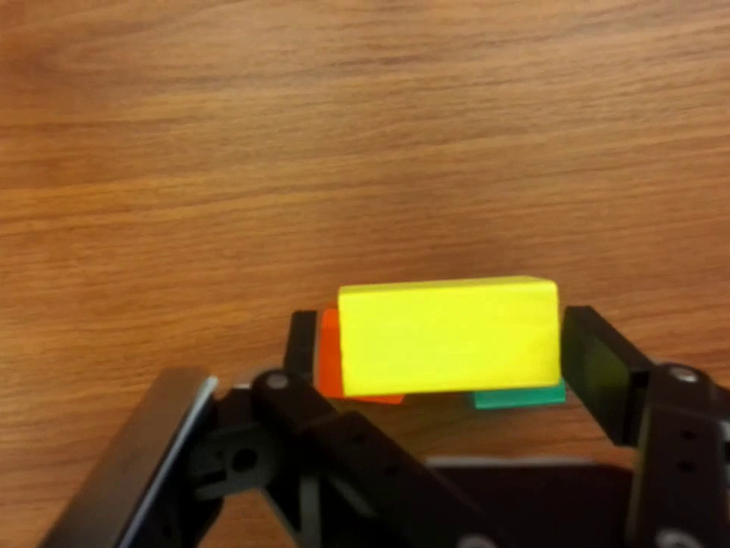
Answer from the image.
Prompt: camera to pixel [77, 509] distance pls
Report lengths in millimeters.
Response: 82mm

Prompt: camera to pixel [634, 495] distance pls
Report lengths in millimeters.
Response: 79mm

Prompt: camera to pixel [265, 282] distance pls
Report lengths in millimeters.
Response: 208mm

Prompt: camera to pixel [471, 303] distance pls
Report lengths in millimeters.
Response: 153mm

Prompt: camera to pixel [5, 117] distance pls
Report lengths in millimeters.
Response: 206mm

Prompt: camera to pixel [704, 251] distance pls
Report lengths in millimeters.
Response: 205mm

